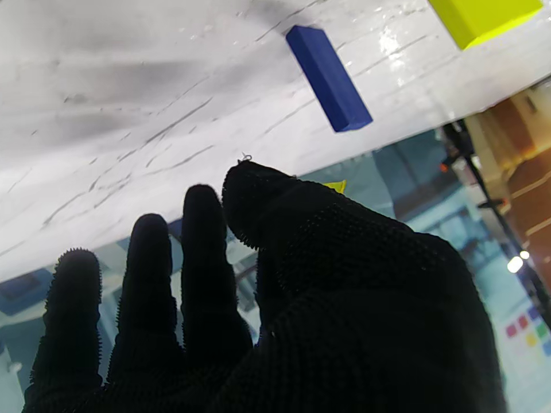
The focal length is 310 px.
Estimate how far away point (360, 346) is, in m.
0.047
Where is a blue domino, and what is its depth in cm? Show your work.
Pixel: (329, 78)
Endpoints: (299, 25), (356, 129)
Size in pixels = sqrt((356 - 299)^2 + (129 - 25)^2) = 119 px
Real size ≈ 4.4 cm
Depth = focal length * real size / size in pixels = 310 * 4.4 / 119 = 11.5 cm
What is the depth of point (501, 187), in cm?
98.7
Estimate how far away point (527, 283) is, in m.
0.913
